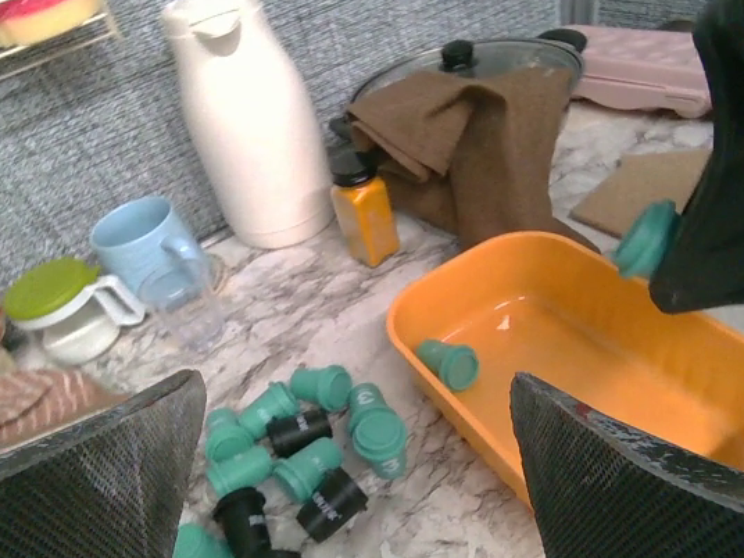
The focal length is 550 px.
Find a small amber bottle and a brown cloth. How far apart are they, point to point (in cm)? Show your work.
Small amber bottle: pixel (358, 193), depth ≈ 49.8 cm
Brown cloth: pixel (467, 145), depth ≈ 48.0 cm
Difference in the image plane ≈ 10.4 cm
Depth difference = 49.8 - 48.0 = 1.8 cm
Distance = √(difference in the image plane² + depth difference²) = √(10.4² + 1.8²) = 10.6 cm
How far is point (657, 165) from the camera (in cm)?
55.1
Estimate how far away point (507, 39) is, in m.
0.685
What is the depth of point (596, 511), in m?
0.095
